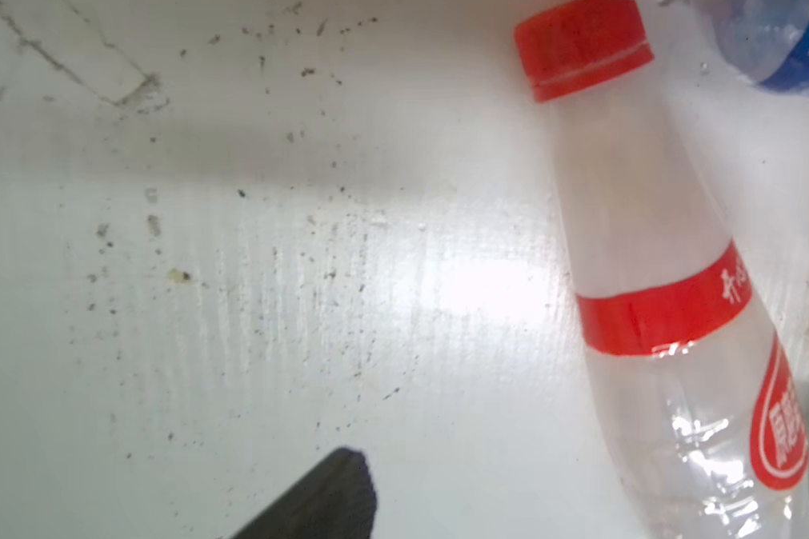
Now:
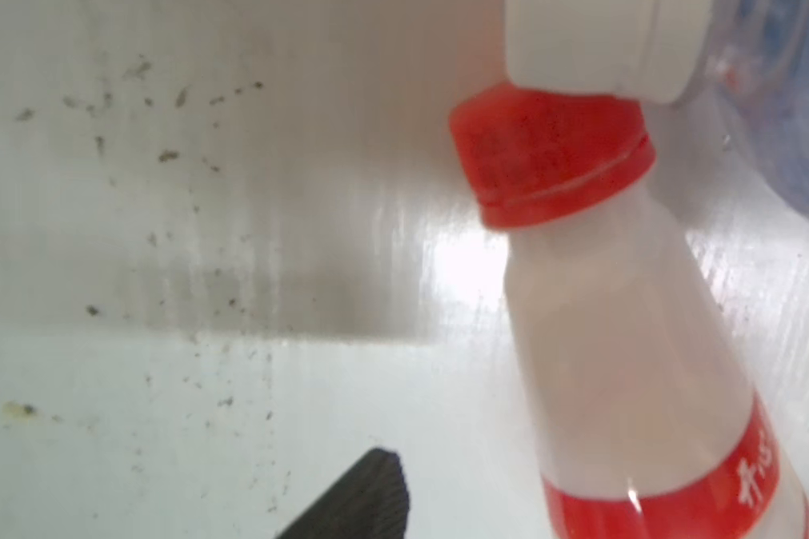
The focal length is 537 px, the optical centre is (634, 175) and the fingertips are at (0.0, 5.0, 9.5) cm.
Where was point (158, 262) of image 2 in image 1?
[291, 155]
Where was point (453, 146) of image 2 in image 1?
[514, 50]
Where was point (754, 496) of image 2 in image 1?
[734, 296]
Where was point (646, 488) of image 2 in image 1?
[651, 282]
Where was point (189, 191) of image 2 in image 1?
[319, 99]
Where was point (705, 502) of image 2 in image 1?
[696, 294]
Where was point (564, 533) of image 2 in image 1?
[590, 333]
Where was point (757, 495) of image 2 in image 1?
[736, 297]
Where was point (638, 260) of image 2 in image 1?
[643, 121]
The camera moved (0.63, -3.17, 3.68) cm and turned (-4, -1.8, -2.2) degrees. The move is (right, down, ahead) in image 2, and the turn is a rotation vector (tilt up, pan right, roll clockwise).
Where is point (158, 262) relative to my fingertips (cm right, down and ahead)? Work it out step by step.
In image 1: (291, 155)
Lens distortion: small
Corrected for the turn = (291, 155) rotated by (4, 1.8, 2.2) degrees = (314, 105)
Parallax in y = 105 − 262 = -157 px
Pixels from centre = 105 − 175 = -70 px
Depth = (focal length × move down − pixels from centre × move ahead) / parallax = (537 × (-3.17) − (-70) × 3.68) / (-157) = (-1702.29 − (-257.6)) / (-157) = -1444.69 / (-157) = 9.2 cm
Right of the camera = (x − centre x) × depth / focal length = (158 − 634) × 9.2 / 537 = -8.2 cm
Down from the camera = (y − centre y) × depth / focal length = (262 − 175) × 9.2 / 537 = 1.5 cm
Offset = (right, down, depth) − fingertips = (-8.2, 1.5, 9.2) − (0.0, 5.0, 9.5) = (-8.2, -3.5, -0.3) cm
Would closing now pinch that exact spot? no
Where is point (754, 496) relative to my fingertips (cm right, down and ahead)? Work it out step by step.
In image 1: (734, 296)
Lens distortion: small
Corrected for the turn = (734, 296) rotated by (4, 1.8, 2.2) degrees = (746, 262)
Parallax in y = 262 − 496 = -234 px
Pixels from centre = 262 − 175 = 87 px
Depth = (focal length × move down − pixels from centre × move ahead) / parallax = (537 × (-3.17) − 87 × 3.68) / (-234) = (-1702.29 − 320.16) / (-234) = -2022.45 / (-234) = 8.6 cm
Right of the camera ≈ 1.9 cm
Down from the camera ≈ 4.8 cm
Offset = (right, down, depth) − fingertips = (1.9, 4.8, 8.6) − (0.0, 5.0, 9.5) = (1.9, -0.2, -0.9) cm
Would closing now pinch that exact spot? yes
